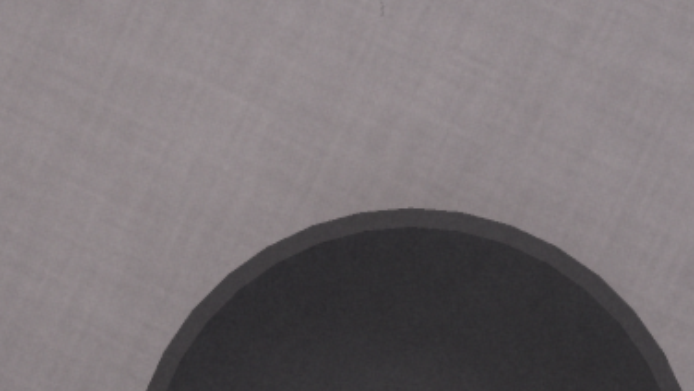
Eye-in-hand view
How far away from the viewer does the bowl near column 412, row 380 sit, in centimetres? 15.1 cm
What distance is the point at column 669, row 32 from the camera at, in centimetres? 14.8 cm
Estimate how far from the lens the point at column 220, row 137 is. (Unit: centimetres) 15.9 cm
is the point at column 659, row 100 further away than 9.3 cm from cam Yep
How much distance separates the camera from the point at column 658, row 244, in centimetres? 14.9 cm
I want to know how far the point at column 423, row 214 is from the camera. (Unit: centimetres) 13.0 cm
